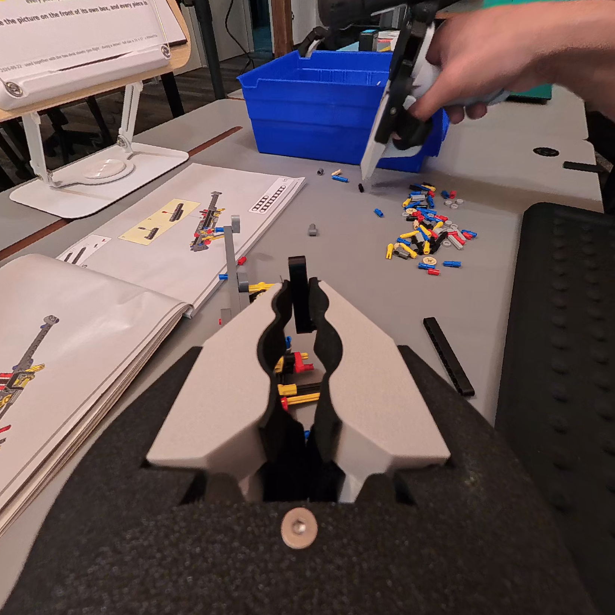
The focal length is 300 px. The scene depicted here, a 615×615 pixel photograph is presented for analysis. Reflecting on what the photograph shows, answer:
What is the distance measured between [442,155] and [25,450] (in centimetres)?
59.0

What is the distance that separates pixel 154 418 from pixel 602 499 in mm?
210

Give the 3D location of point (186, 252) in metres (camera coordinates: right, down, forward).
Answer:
(-0.131, -0.058, 0.324)

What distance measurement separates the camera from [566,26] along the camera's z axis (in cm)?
24.6

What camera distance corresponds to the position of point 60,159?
2.115m

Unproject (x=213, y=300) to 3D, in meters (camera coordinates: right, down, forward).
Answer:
(-0.089, -0.005, 0.280)

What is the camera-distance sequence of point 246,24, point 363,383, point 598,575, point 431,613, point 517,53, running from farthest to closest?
point 246,24 > point 517,53 > point 598,575 > point 363,383 > point 431,613

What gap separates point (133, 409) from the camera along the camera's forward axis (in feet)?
0.240

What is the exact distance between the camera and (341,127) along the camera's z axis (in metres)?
0.434

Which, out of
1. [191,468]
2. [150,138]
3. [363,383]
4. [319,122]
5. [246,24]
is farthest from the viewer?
[246,24]

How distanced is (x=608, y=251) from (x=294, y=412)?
31.8 centimetres

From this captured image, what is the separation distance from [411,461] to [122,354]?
0.233m

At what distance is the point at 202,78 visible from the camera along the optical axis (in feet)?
13.417

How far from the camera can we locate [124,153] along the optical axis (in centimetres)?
51.6

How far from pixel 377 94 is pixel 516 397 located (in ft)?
1.245

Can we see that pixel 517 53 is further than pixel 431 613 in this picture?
Yes

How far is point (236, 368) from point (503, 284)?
28.4 cm

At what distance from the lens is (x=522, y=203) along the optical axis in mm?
378

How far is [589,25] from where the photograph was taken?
0.792ft

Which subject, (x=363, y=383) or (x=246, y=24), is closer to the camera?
(x=363, y=383)

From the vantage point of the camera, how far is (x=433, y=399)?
78mm

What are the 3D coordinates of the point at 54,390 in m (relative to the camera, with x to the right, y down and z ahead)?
(-0.183, 0.061, 0.213)

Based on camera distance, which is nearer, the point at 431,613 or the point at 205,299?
the point at 431,613
